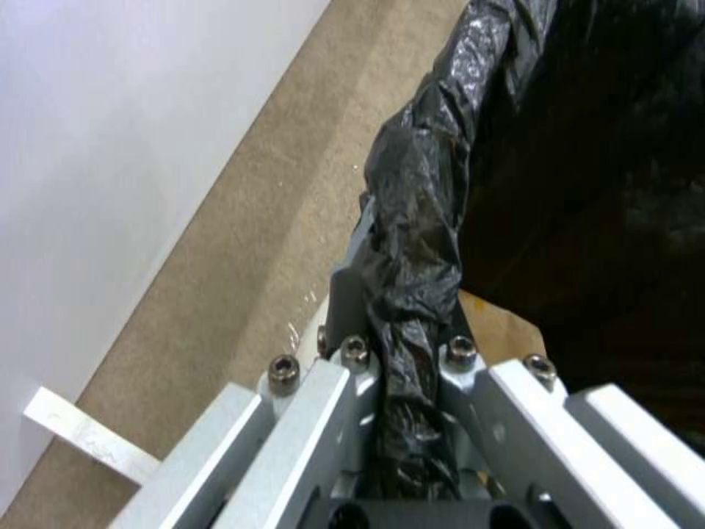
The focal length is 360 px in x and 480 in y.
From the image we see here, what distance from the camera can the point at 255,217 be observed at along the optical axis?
2.030 feet

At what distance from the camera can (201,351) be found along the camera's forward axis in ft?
1.688

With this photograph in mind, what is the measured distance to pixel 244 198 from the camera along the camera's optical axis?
2.049 ft

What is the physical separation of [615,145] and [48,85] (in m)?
0.362

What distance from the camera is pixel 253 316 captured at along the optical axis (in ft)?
1.827

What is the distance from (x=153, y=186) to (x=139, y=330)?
165 millimetres

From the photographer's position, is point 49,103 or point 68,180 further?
point 68,180

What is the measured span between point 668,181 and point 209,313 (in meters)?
0.525

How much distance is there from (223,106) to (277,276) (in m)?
0.214

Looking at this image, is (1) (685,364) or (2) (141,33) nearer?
(1) (685,364)

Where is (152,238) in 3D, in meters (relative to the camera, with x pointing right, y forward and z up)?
(-0.267, 0.475, 0.025)

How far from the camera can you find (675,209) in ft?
0.591

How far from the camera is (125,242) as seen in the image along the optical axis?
418 millimetres

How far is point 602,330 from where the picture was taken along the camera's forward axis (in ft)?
0.732

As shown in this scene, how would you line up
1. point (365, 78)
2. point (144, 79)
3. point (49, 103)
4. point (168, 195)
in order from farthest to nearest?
point (365, 78) > point (168, 195) > point (144, 79) > point (49, 103)

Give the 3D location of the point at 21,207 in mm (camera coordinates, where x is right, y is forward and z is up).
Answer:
(-247, 266, 31)

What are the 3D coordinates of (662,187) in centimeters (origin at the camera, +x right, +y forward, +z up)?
(15.7, 18.0, 2.9)

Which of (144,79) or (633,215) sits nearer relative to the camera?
(633,215)

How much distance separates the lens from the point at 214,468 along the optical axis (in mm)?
66

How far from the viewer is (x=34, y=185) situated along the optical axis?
0.269 m

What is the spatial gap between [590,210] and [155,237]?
1.610 ft

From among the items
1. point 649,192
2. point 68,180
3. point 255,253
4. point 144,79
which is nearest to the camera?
point 649,192
